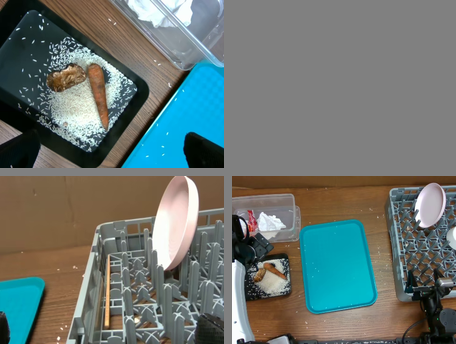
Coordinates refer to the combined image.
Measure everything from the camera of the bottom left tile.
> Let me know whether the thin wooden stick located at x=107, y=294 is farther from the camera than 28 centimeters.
yes
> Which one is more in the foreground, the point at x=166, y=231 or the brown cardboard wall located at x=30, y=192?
Should be the point at x=166, y=231.
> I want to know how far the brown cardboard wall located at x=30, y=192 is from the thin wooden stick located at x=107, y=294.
Straight line: 40.4 centimeters.
